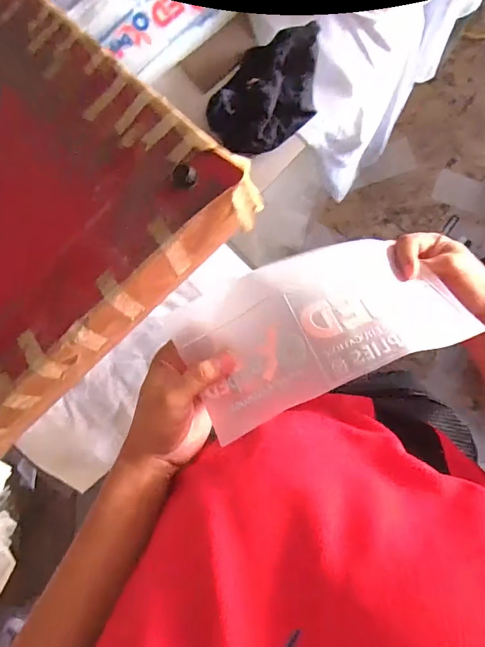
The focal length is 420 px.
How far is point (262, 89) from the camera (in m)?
0.593
